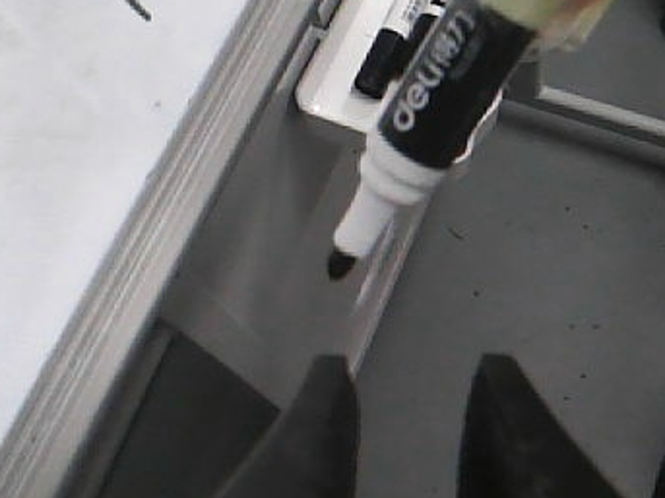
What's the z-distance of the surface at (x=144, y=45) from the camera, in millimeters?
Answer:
263 mm.
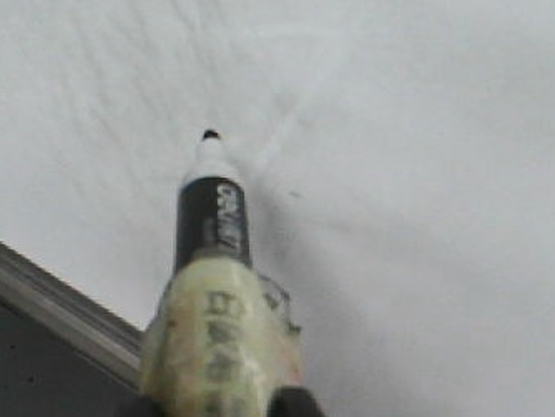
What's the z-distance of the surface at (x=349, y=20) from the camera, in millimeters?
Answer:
194 mm.
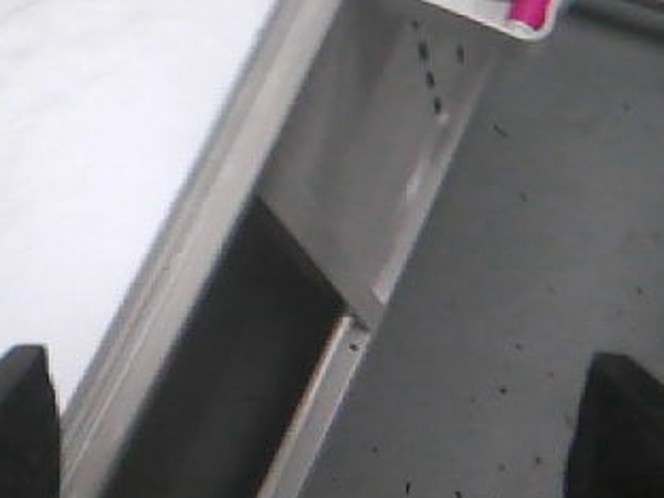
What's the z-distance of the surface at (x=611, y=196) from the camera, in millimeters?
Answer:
1118 mm.
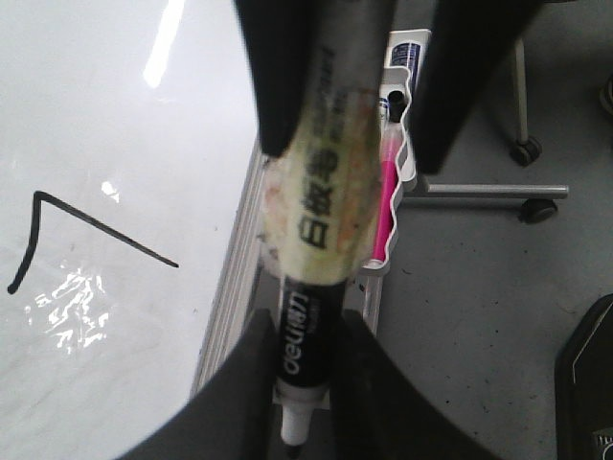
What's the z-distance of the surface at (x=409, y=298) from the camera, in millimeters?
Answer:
1049 mm.
